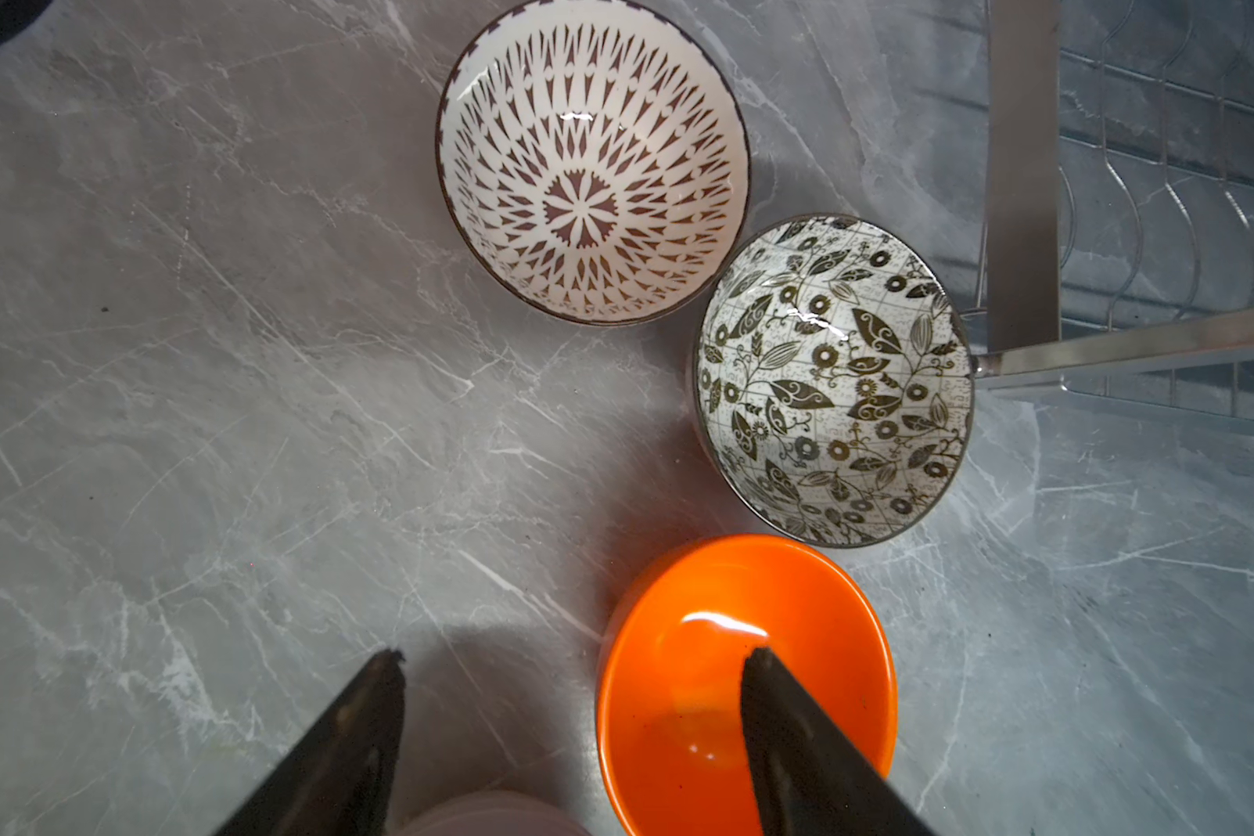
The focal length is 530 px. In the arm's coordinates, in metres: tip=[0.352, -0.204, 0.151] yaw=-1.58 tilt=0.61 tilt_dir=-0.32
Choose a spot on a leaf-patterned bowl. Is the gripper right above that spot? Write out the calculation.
Leaf-patterned bowl: pixel (830, 358)
Spot straight below the gripper: (511, 544)
Error right in the image ~ 0.145 m
Error up in the image ~ 0.075 m
Image right, in the arm's axes = (cos(yaw), sin(yaw)) = (cos(-1.58), sin(-1.58)) = (-0.009, -1.000)
Image up, in the arm's axes = (-sin(yaw), cos(yaw)) = (1.000, -0.009)
Move = error right * image right + error up * image up = 0.145 * (-0.009, -1.000) + 0.075 * (1.000, -0.009) = (0.074, -0.146) m
Target = tip + move = (0.352, -0.204) + (0.074, -0.146) = (0.426, -0.350) m
Distance to move = sqrt(0.074**2 + (-0.146)**2) = 0.164 m
Lined up (within 0.02 m)? 0.164 >= 0.02, so no
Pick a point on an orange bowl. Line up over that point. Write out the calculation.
Orange bowl: pixel (726, 596)
Spot straight below the gripper: (511, 544)
Error right in the image ~ 0.081 m
Error up in the image ~ -0.016 m
Image right, in the arm's axes = (cos(yaw), sin(yaw)) = (cos(-1.58), sin(-1.58)) = (-0.009, -1.000)
Image up, in the arm's axes = (-sin(yaw), cos(yaw)) = (1.000, -0.009)
Move = error right * image right + error up * image up = 0.081 * (-0.009, -1.000) + (-0.016) * (1.000, -0.009) = (-0.017, -0.081) m
Target = tip + move = (0.352, -0.204) + (-0.017, -0.081) = (0.335, -0.285) m
Distance to move = sqrt((-0.017)**2 + (-0.081)**2) = 0.083 m
Lined up before moving (within 0.02 m)? 0.083 >= 0.02, so no
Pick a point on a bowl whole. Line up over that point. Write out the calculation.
Bowl whole: pixel (590, 127)
Spot straight below the gripper: (511, 544)
Error right in the image ~ 0.031 m
Error up in the image ~ 0.166 m
Image right, in the arm's axes = (cos(yaw), sin(yaw)) = (cos(-1.58), sin(-1.58)) = (-0.009, -1.000)
Image up, in the arm's axes = (-sin(yaw), cos(yaw)) = (1.000, -0.009)
Move = error right * image right + error up * image up = 0.031 * (-0.009, -1.000) + 0.166 * (1.000, -0.009) = (0.166, -0.032) m
Target = tip + move = (0.352, -0.204) + (0.166, -0.032) = (0.518, -0.236) m
Distance to move = sqrt(0.166**2 + (-0.032)**2) = 0.169 m
Lined up before moving (within 0.02 m)? 0.169 >= 0.02, so no
